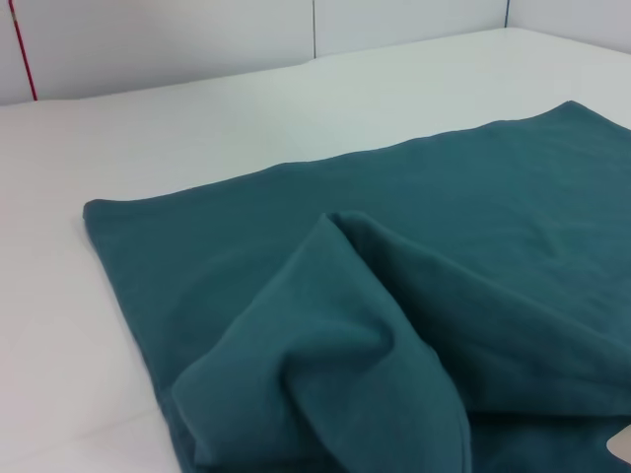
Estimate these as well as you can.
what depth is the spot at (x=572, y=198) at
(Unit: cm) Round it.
It's about 50 centimetres away.
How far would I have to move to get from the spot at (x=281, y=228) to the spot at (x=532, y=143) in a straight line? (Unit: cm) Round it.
My estimate is 29 centimetres.
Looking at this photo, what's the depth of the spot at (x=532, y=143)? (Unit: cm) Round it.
It's 60 centimetres away.
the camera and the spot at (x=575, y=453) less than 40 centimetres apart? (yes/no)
yes
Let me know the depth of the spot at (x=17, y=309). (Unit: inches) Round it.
Estimated at 15 inches.
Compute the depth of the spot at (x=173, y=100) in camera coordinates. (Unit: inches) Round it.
Estimated at 30 inches.
